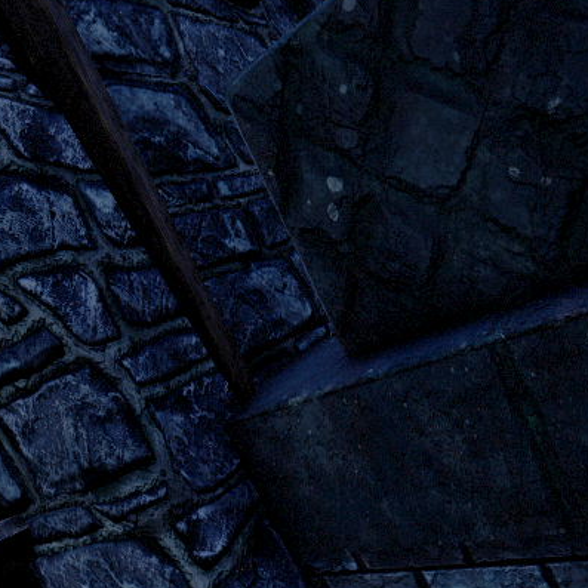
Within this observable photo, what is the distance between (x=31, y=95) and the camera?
1566mm

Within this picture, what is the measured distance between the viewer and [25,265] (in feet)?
4.62

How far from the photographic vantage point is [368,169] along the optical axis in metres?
1.39

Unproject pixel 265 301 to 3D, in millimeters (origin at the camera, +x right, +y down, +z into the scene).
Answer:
(-118, 41, 2315)

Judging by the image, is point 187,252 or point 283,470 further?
point 187,252

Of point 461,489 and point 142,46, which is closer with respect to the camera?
point 461,489

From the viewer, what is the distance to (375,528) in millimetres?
1370

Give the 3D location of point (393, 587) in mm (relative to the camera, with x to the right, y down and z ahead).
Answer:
(314, 920, 1405)

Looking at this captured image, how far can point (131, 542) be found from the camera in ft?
4.82

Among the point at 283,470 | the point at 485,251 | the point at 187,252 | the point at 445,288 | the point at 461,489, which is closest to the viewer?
the point at 461,489

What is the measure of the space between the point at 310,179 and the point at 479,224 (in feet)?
1.77

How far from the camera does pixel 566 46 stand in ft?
3.47

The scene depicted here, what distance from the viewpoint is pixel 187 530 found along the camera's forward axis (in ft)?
4.64

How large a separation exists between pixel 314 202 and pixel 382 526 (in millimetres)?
1013

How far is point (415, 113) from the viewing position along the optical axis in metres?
1.28

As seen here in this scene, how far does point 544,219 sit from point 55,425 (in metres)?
1.51

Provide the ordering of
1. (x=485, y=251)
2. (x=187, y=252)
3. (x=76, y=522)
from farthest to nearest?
(x=187, y=252)
(x=76, y=522)
(x=485, y=251)

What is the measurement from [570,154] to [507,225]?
0.22 meters

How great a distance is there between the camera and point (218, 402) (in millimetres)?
1620

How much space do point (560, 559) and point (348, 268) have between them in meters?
1.00

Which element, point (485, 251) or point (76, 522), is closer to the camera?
point (485, 251)

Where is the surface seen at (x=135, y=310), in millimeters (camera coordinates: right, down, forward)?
(-468, 55, 1523)

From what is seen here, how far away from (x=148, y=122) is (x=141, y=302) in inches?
39.0
